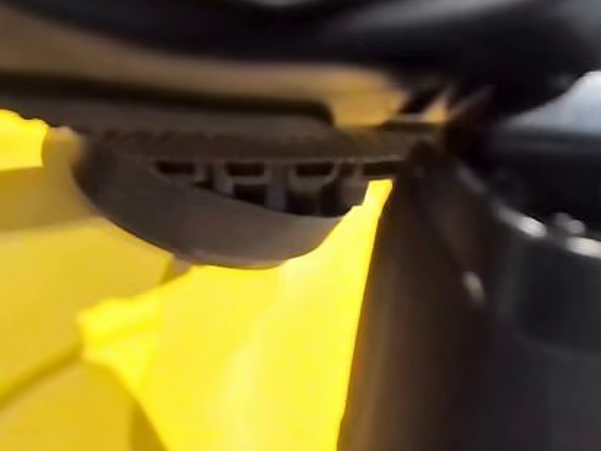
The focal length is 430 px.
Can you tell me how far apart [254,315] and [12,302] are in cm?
8.8

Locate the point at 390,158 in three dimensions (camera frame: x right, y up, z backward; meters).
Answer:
(0.017, 0.012, -0.082)

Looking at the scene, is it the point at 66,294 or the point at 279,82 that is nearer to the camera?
the point at 279,82

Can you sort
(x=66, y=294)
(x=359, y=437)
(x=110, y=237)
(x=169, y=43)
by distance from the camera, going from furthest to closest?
1. (x=110, y=237)
2. (x=66, y=294)
3. (x=359, y=437)
4. (x=169, y=43)

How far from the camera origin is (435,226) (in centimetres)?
5.2

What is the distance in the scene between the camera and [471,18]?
44mm

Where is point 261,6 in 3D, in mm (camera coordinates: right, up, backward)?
(-4, 22, -44)

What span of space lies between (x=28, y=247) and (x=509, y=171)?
150 millimetres

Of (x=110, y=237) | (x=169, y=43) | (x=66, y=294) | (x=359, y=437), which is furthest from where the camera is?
(x=110, y=237)

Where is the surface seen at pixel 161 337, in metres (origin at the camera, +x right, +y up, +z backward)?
(-0.050, -0.040, -0.152)

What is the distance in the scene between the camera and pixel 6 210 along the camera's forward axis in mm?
148

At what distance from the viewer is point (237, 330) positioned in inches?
6.80

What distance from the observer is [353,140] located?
7.0 cm

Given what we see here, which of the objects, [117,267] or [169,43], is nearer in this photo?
[169,43]

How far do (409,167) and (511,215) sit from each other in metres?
0.018

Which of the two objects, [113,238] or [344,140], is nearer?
[344,140]

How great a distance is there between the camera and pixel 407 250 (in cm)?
5.6

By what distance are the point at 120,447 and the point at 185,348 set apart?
0.039m

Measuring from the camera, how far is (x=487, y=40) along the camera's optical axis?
0.046 metres

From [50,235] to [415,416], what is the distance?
14.4cm

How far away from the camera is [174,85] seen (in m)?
0.051

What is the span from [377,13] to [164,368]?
135mm

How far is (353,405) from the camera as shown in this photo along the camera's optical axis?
69 millimetres
